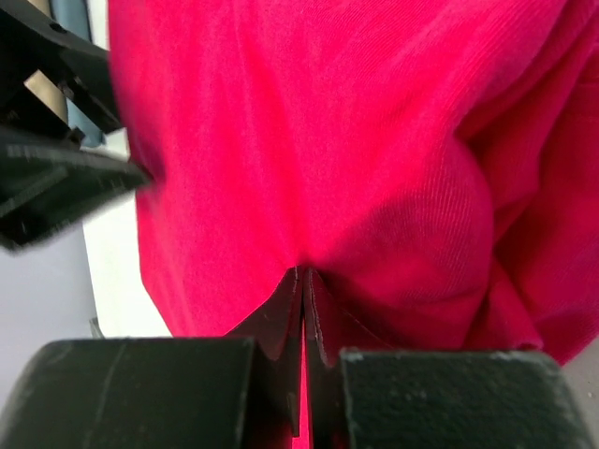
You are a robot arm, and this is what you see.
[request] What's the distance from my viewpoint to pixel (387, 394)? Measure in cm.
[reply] 3.1 cm
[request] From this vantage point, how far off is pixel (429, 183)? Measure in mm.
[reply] 89 mm
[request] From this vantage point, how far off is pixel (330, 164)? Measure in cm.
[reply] 11.5 cm
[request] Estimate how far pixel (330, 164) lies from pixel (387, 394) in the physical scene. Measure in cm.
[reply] 9.1 cm
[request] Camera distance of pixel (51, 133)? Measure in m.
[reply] 0.226 m
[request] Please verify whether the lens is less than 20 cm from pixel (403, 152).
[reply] Yes
